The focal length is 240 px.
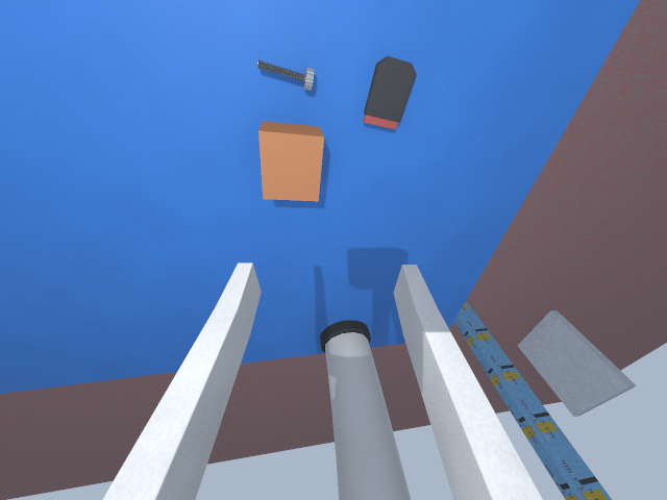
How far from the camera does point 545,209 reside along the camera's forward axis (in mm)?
1339

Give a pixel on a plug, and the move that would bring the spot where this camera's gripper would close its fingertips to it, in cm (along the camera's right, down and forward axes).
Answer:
(389, 92), offset (4.9, -14.5, 9.5)

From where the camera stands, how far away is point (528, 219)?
136.4cm

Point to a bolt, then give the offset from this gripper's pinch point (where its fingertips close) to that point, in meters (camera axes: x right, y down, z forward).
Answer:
(290, 73), offset (-0.031, -0.148, 0.078)

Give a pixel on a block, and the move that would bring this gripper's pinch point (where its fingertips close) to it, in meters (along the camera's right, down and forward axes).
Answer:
(291,160), offset (-0.032, -0.086, 0.092)

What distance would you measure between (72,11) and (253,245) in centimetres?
21.2

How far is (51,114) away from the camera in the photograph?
186mm

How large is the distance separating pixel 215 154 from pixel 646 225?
2510 millimetres

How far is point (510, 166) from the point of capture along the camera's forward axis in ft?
0.897

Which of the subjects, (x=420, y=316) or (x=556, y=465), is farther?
(x=556, y=465)

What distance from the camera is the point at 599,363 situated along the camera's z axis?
174.0 centimetres

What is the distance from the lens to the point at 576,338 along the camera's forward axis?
6.158 feet

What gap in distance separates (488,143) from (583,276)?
2.342 m

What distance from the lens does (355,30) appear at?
7.15 inches

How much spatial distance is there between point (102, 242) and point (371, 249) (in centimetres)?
30.4

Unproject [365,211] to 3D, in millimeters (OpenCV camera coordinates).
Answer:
(37, -45, 283)

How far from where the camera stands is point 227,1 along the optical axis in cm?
16.3

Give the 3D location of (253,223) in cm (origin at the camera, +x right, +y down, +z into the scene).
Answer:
(-9.0, -3.0, 27.0)

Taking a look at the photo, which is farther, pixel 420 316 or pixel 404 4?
pixel 404 4

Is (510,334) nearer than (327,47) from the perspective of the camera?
No
